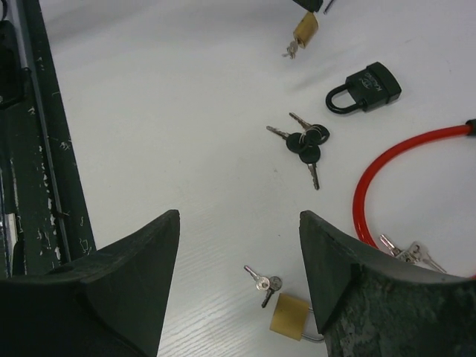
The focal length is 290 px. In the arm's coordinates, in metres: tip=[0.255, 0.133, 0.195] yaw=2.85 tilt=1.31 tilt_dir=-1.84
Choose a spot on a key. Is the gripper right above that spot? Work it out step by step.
Key: pixel (275, 280)
Where the gripper would land: (256, 270)
Gap right in the picture ≈ 0.020 m
Gap up in the picture ≈ -0.012 m
Picture right, in the arm's axes = (cos(yaw), sin(yaw)) = (cos(2.85), sin(2.85)) = (-0.958, 0.287)
Picture up, in the arm's axes = (-sin(yaw), cos(yaw)) = (-0.287, -0.958)
Move = gap right × picture right + gap up × picture up = 0.020 × (-0.958, 0.287) + (-0.012) × (-0.287, -0.958) = (-0.016, 0.017) m
New position = tip + move = (0.255, 0.133) + (-0.016, 0.017) = (0.239, 0.150) m
Distance to move = √((-0.016)² + 0.017²) = 0.023 m
Lined up (within 0.02 m)? 0.023 ≥ 0.02, so no
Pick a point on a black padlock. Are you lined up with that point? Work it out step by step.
Black padlock: pixel (372, 87)
Where the gripper would land: (256, 270)
Gap right in the picture ≈ 0.154 m
Gap up in the picture ≈ 0.217 m
Picture right, in the arm's axes = (cos(yaw), sin(yaw)) = (cos(2.85), sin(2.85)) = (-0.958, 0.287)
Picture up, in the arm's axes = (-sin(yaw), cos(yaw)) = (-0.287, -0.958)
Move = gap right × picture right + gap up × picture up = 0.154 × (-0.958, 0.287) + 0.217 × (-0.287, -0.958) = (-0.210, -0.164) m
New position = tip + move = (0.255, 0.133) + (-0.210, -0.164) = (0.045, -0.031) m
Distance to move = √((-0.210)² + (-0.164)²) = 0.266 m
Lined up (within 0.02 m)? 0.266 ≥ 0.02, so no
